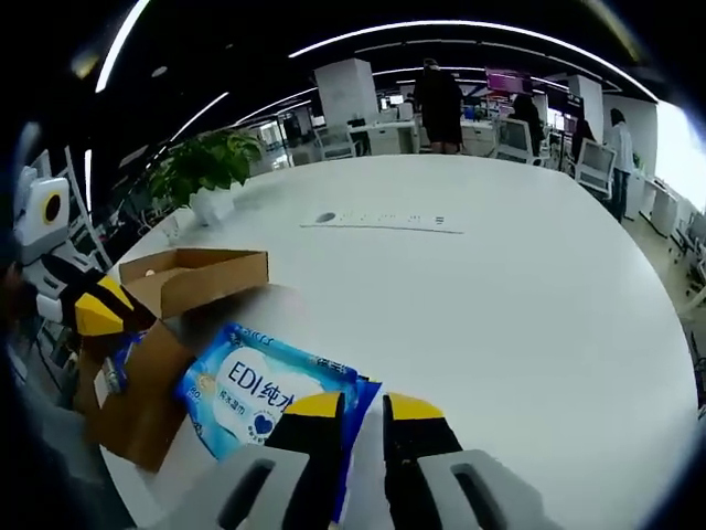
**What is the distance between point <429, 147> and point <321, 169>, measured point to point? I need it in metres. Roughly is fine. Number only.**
2.24

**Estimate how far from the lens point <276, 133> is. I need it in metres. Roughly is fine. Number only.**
4.85

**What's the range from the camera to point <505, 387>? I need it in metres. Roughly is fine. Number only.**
0.15

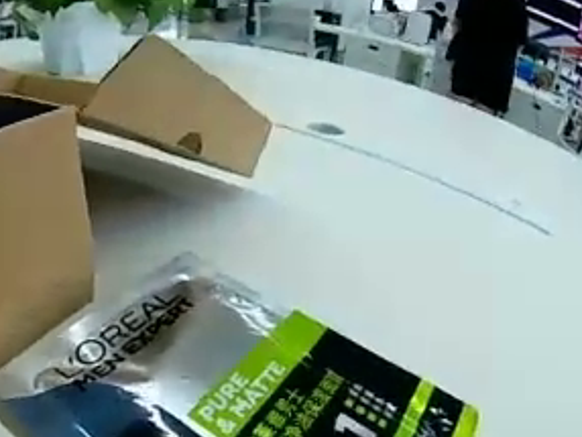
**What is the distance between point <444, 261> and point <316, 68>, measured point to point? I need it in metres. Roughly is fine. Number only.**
0.73

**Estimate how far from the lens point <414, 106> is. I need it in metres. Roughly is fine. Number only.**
0.70

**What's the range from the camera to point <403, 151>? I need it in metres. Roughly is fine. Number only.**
0.45

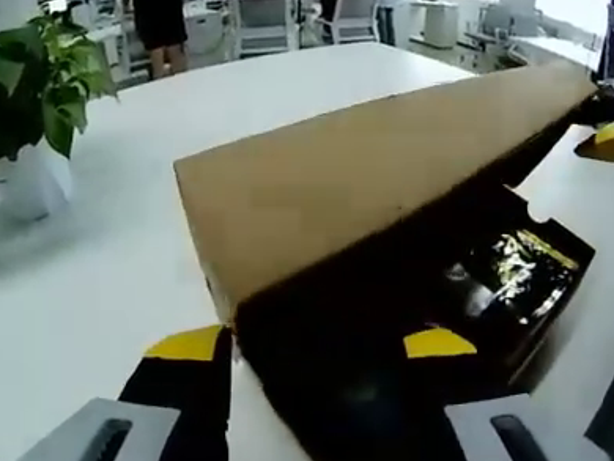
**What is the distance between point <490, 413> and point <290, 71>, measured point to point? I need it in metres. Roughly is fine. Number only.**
0.95

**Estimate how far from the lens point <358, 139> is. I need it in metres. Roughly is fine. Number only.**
0.13

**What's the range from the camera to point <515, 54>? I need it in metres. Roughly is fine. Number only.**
3.12

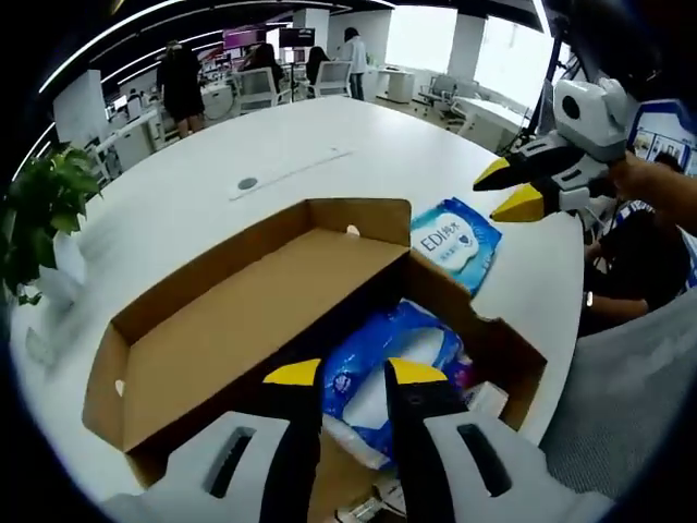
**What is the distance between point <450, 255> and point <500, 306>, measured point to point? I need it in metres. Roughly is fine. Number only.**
0.10

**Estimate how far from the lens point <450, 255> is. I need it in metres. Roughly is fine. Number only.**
0.26

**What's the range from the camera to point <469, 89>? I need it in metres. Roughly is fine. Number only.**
2.86

